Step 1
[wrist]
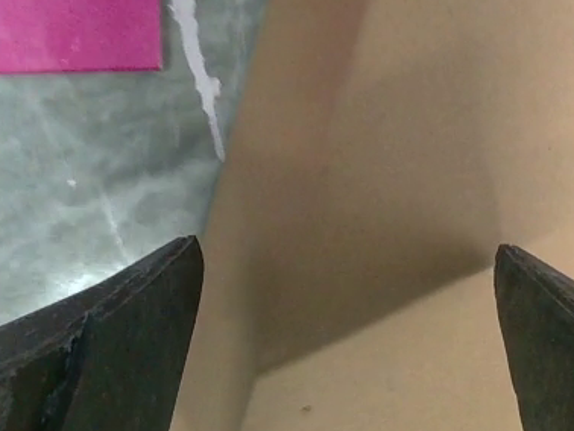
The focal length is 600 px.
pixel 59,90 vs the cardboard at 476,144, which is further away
pixel 59,90
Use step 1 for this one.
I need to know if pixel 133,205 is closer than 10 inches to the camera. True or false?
true
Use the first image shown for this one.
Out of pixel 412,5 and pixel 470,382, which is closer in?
pixel 412,5
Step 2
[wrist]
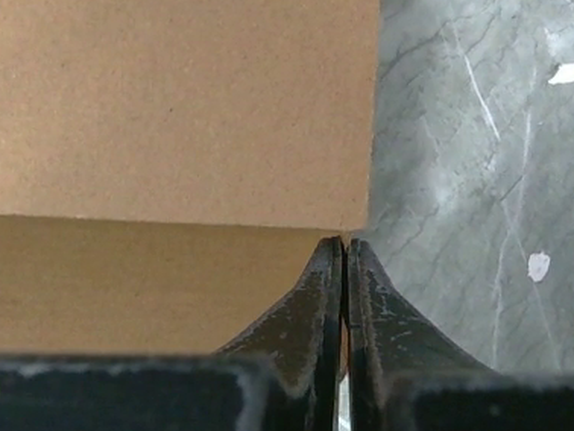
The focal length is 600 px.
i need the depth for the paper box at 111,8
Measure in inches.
5.3 inches
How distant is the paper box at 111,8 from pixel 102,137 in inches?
1.1 inches
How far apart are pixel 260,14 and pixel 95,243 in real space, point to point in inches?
3.5 inches
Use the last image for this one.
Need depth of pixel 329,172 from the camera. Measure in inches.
5.6 inches
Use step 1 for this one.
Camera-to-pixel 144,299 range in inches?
4.6 inches
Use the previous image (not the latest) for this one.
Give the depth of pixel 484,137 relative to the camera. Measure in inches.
5.3 inches
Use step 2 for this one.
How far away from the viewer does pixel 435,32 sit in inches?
7.8 inches
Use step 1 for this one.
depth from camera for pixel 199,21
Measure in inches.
6.5 inches
